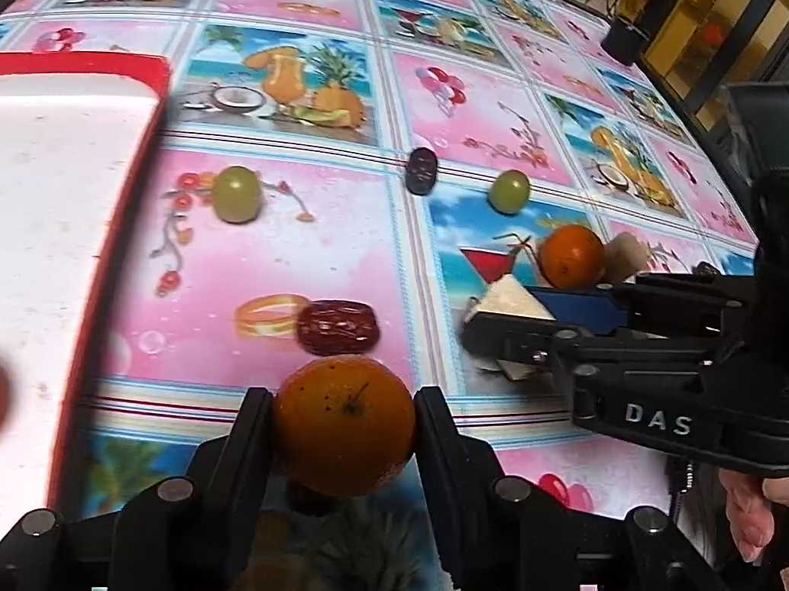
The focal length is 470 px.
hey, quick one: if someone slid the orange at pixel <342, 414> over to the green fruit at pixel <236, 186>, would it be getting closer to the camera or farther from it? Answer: farther
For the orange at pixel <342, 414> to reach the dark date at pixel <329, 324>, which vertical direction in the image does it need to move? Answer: up
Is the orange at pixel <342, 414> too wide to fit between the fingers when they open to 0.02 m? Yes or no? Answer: yes
